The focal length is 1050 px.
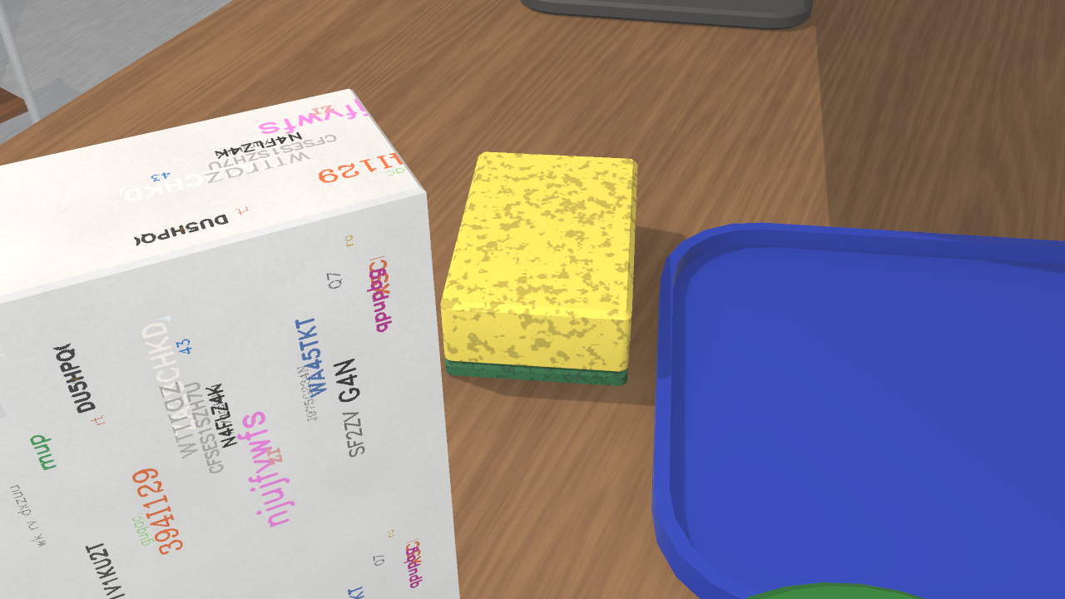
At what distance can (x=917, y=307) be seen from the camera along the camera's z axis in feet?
1.30

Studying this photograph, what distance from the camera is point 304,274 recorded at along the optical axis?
171 mm

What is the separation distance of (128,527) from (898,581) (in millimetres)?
214

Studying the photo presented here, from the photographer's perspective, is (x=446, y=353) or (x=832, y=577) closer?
(x=832, y=577)

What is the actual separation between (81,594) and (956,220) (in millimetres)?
373

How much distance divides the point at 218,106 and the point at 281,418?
14.58 inches

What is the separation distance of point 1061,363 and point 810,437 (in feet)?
0.33

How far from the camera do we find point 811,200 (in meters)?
0.46

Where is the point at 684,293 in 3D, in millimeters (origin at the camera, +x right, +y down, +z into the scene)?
(58, -2, 402)

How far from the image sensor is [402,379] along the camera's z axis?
0.640 ft

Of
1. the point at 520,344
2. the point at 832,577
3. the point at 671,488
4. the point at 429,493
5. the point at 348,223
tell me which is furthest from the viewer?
the point at 520,344

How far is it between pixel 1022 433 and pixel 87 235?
299mm

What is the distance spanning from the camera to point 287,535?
0.676 ft

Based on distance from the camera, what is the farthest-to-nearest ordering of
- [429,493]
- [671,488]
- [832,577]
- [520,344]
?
1. [520,344]
2. [671,488]
3. [832,577]
4. [429,493]

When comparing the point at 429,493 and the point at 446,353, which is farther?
the point at 446,353

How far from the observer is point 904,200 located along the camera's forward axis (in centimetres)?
45.5

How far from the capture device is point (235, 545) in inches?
7.92

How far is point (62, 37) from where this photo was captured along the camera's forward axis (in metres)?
2.04

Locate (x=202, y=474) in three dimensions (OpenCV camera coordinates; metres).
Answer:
(-0.059, 0.031, 0.187)

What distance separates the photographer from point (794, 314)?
392 millimetres

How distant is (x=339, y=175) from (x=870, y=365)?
0.824ft

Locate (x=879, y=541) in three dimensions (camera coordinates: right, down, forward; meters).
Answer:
(0.103, 0.072, 0.312)

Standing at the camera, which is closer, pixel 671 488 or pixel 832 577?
pixel 832 577
